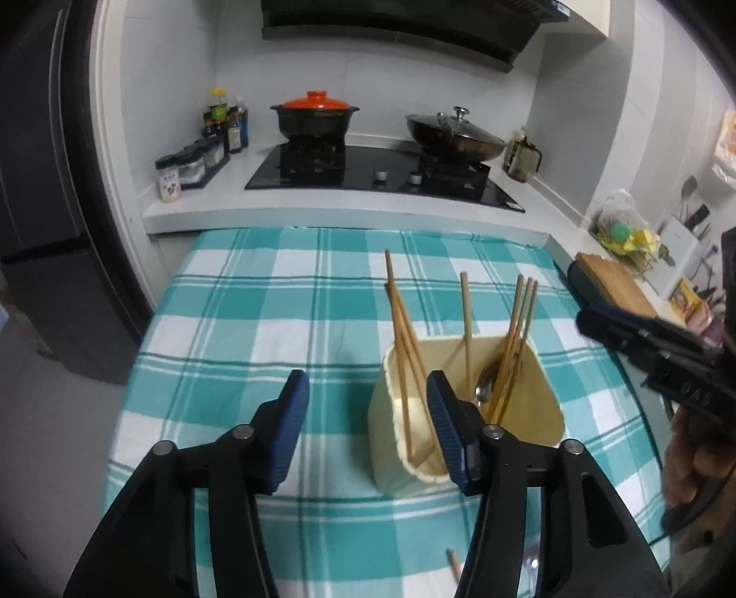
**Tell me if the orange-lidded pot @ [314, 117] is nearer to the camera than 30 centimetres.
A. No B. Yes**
A

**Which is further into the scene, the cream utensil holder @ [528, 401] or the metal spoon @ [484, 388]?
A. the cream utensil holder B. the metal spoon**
B

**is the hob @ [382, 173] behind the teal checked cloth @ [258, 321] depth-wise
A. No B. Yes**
B

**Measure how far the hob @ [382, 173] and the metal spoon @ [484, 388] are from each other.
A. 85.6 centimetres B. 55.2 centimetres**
B

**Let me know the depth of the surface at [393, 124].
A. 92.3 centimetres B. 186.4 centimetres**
A

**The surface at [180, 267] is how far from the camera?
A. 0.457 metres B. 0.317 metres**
A

